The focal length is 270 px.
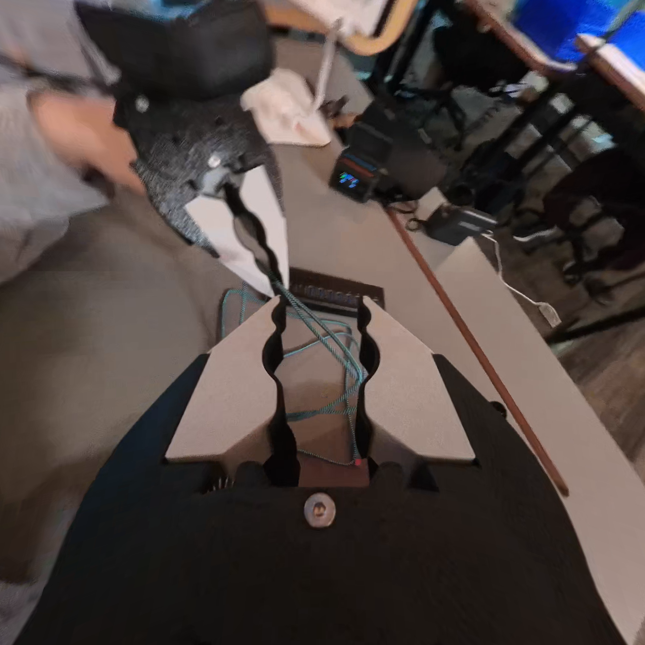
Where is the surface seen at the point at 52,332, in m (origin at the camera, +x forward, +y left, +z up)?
(0.268, 0.267, -0.010)

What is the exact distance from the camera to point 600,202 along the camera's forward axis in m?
1.437

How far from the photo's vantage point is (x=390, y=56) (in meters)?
1.910

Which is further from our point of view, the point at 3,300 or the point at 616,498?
the point at 616,498

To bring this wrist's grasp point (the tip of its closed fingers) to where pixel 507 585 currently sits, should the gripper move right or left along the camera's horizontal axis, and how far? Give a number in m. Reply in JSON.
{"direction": "right", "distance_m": 0.029}

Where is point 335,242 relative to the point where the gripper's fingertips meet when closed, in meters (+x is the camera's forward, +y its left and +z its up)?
(0.282, -0.020, 0.115)

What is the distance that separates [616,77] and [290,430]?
5.467 ft

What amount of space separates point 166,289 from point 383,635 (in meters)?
0.352

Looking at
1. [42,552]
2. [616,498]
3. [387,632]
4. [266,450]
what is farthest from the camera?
[616,498]

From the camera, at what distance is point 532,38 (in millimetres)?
1238

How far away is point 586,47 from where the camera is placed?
3.399 ft

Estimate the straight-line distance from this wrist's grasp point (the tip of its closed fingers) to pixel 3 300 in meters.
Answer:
0.332

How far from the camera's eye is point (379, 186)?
20.56 inches

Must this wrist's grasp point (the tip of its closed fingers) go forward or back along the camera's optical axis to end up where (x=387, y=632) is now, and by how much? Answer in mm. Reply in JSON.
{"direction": "back", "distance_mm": 116}

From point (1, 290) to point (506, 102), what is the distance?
4221 millimetres

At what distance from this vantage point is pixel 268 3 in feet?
1.934

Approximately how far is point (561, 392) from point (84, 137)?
680 millimetres

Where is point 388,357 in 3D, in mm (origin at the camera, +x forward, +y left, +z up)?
(92, -22, -12)

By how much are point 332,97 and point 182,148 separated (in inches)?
23.96

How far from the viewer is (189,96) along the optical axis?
10.4cm

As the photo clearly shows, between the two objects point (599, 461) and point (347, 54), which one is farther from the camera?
point (347, 54)

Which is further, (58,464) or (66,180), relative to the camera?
(58,464)

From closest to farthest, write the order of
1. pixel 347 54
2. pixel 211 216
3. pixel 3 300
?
pixel 211 216, pixel 3 300, pixel 347 54

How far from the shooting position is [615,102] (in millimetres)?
1063

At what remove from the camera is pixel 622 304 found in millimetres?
2084

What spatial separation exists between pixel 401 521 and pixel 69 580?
0.187ft

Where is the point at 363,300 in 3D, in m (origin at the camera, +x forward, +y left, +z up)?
(0.125, -0.019, 0.010)
